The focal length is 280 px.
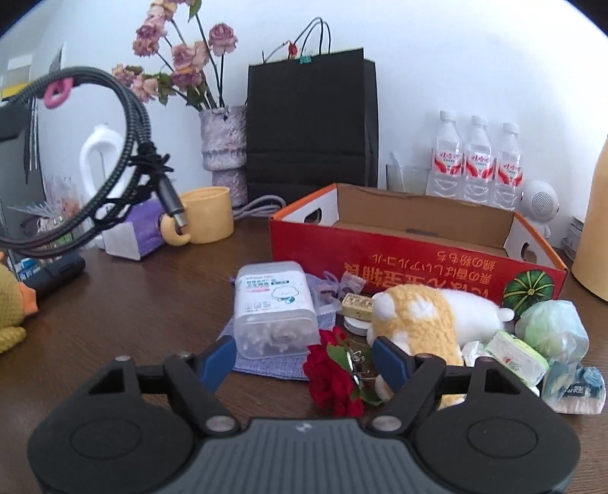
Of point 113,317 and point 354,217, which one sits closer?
point 113,317

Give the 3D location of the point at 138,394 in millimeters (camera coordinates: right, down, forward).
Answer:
(-46, 33, 63)

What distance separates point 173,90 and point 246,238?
1.410 feet

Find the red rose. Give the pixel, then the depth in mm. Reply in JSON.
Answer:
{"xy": [334, 376], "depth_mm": 162}

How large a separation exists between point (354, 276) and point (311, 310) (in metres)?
0.095

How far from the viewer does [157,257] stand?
406mm

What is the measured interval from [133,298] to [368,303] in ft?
0.906

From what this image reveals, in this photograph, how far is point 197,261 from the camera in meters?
0.389

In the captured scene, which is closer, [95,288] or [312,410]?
[312,410]

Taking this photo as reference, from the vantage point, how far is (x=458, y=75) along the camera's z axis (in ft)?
1.279

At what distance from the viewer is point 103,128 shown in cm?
37.8

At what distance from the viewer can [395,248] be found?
0.850 ft

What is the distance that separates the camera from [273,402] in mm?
183

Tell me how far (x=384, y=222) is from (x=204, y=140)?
44.3 cm

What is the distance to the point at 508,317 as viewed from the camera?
7.24 inches

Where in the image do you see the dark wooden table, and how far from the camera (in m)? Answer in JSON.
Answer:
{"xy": [144, 303], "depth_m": 0.294}

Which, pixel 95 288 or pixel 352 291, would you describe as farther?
pixel 95 288

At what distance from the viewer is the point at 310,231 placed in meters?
0.291

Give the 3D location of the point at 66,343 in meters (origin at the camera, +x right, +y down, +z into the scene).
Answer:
(-0.263, 0.076, 0.221)
